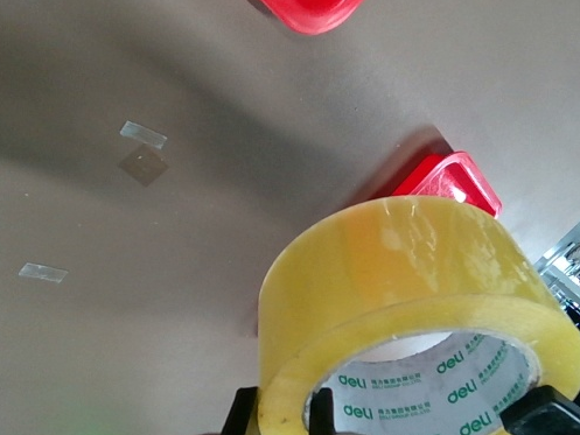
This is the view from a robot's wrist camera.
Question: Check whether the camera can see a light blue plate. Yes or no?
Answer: No.

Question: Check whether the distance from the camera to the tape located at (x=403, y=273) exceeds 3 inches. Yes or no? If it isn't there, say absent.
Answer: Yes.

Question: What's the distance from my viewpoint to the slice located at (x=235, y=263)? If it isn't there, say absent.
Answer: absent

